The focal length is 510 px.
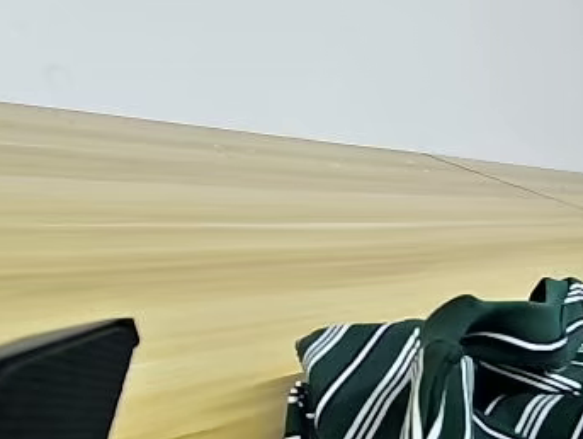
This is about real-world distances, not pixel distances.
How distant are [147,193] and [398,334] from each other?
350 mm

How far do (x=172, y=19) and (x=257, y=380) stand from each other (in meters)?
0.635

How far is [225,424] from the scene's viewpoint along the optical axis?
0.743 feet

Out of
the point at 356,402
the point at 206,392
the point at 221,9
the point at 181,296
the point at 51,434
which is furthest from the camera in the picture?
the point at 221,9

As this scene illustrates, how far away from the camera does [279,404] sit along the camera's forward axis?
24.4 centimetres

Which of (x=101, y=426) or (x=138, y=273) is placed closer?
(x=101, y=426)

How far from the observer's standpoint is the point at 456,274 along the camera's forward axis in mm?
452

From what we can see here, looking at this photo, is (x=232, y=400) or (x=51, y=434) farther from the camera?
(x=232, y=400)

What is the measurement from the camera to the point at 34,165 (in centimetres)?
51.0

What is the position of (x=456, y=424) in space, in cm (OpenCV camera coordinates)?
(5.3, 6.6, 15.6)

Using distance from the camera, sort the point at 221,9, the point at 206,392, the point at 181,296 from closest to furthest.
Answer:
the point at 206,392
the point at 181,296
the point at 221,9

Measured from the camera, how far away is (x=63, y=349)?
73mm

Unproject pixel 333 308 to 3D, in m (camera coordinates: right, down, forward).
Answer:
(0.029, 0.061, 0.346)

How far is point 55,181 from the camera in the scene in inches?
19.00

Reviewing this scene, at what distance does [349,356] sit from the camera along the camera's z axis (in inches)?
8.01

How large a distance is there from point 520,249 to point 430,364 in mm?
451

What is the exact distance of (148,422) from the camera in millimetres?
220

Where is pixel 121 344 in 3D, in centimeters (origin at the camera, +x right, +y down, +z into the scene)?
(-3.0, 2.2, 9.1)

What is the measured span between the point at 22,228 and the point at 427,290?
0.992 ft

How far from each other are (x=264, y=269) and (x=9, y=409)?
323 millimetres

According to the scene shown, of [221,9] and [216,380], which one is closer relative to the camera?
[216,380]

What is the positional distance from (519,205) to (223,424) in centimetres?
68.7

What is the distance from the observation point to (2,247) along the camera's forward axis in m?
0.345
